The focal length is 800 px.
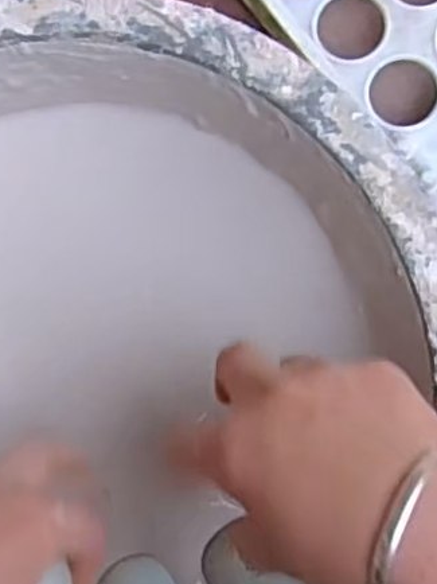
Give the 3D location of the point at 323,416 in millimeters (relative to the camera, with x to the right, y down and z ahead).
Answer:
(37, 44, 292)

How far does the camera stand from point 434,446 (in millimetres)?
283

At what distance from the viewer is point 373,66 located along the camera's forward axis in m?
0.428

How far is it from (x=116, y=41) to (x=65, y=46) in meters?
0.027

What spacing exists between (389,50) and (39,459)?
0.275 metres

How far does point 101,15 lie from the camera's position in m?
0.365

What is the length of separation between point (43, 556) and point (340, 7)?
32.4 centimetres

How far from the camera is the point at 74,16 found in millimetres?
366

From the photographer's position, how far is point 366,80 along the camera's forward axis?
1.406ft

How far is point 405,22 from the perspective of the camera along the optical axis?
0.426 metres

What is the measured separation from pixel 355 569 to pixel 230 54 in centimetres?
22.1

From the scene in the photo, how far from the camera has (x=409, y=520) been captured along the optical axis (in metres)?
0.263

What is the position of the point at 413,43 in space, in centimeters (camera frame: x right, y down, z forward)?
(10.4, -13.3, 42.7)

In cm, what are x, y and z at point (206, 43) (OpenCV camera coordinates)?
(-0.6, -11.4, 36.1)

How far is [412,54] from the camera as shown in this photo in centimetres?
42.8

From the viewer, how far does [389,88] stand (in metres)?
0.453
